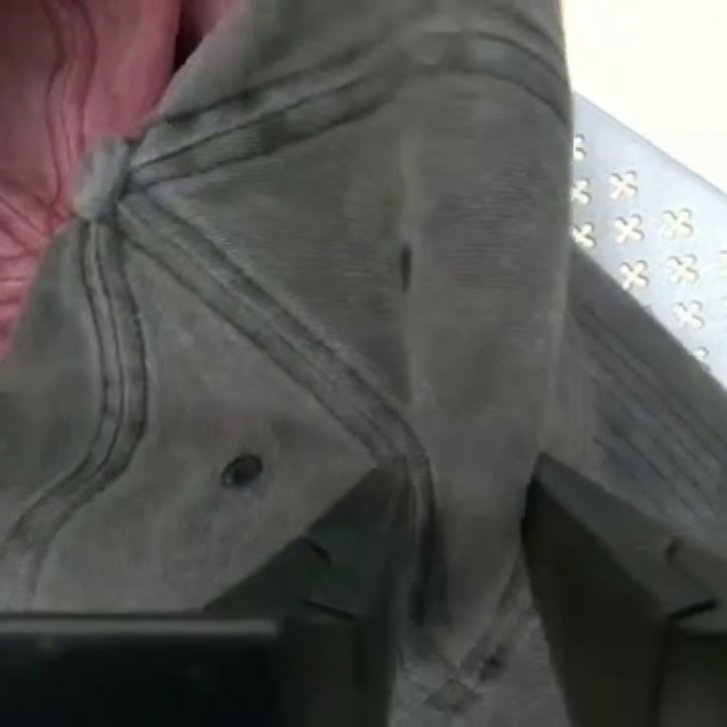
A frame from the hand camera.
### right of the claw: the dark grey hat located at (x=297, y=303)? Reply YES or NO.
NO

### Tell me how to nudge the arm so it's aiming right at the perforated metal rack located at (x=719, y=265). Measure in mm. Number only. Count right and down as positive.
66, -24

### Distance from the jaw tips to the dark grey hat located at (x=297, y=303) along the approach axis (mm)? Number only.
22

